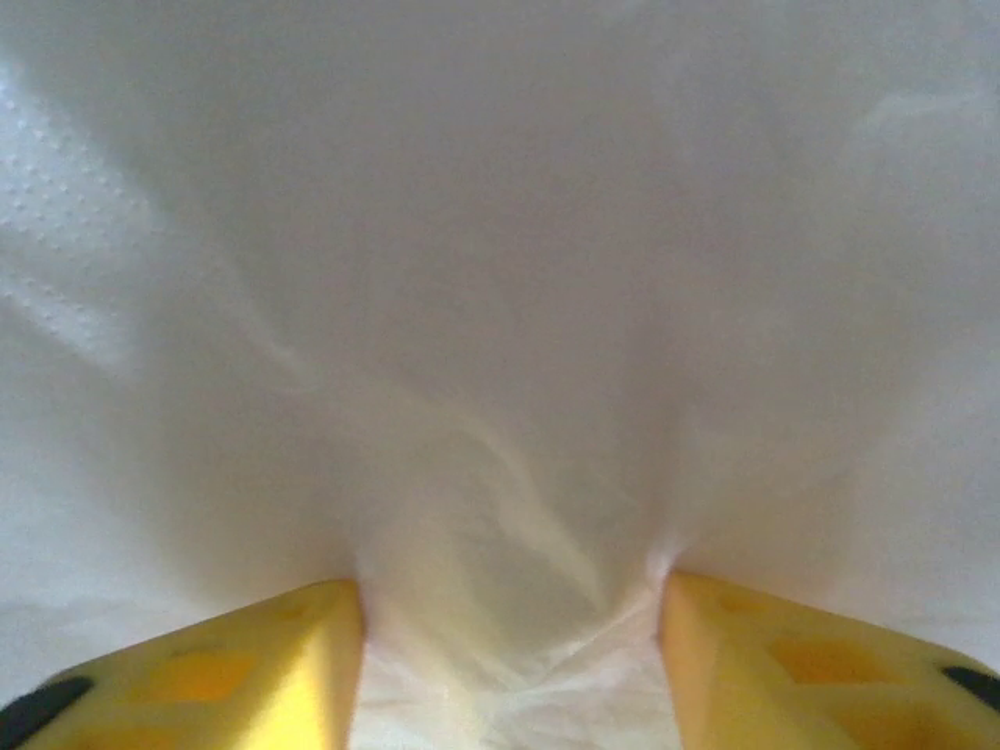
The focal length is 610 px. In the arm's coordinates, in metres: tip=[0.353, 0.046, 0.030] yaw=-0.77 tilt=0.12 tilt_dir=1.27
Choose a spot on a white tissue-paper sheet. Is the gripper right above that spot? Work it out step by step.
White tissue-paper sheet: pixel (491, 311)
Going straight down, the gripper lands at: (512, 607)
Gap right in the picture ~ -0.002 m
Gap up in the picture ~ 0.047 m
Picture right, in the arm's axes = (cos(yaw), sin(yaw)) = (cos(-0.77), sin(-0.77)) = (0.718, -0.696)
Picture up, in the arm's axes = (-sin(yaw), cos(yaw)) = (0.696, 0.718)
Move = gap right * picture right + gap up * picture up = -0.002 * (0.718, -0.696) + 0.047 * (0.696, 0.718) = (0.031, 0.035) m
Goal = tip + move = (0.353, 0.046) + (0.031, 0.035) = (0.384, 0.081) m
Length of the move = sqrt(0.031**2 + 0.035**2) = 0.047 m
Lined up (within 0.02 m)? 0.047 >= 0.02, so no
